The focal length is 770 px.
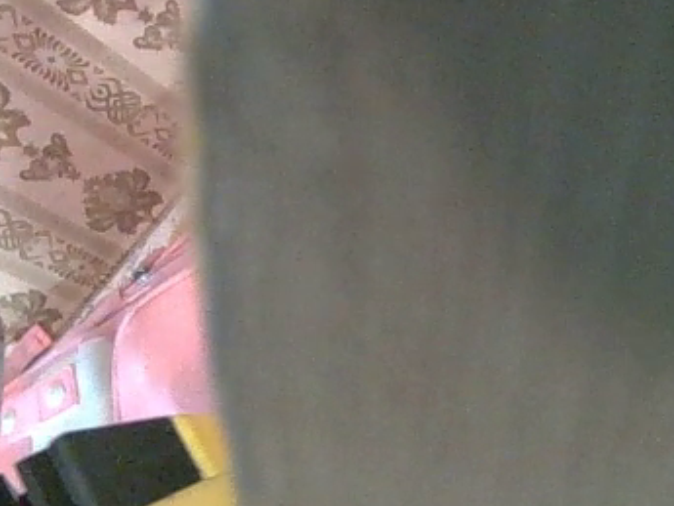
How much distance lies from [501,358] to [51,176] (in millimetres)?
646

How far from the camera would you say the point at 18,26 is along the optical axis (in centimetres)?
56.5

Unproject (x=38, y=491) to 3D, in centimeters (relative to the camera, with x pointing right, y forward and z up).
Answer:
(-8.7, 23.8, -6.9)

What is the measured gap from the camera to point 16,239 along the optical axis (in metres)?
0.661

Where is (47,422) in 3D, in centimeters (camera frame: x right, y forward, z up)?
(-15.0, 42.0, -8.8)

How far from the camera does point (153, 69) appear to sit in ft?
2.055

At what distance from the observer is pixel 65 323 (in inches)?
28.26

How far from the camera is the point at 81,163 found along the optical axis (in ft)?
2.119

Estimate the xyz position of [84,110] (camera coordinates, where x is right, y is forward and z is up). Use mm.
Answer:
(-202, 622, 115)

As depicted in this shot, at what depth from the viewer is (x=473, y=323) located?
4.7cm

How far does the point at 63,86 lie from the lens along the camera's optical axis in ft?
1.982

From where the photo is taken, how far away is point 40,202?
651 millimetres

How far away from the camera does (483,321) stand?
4.7cm
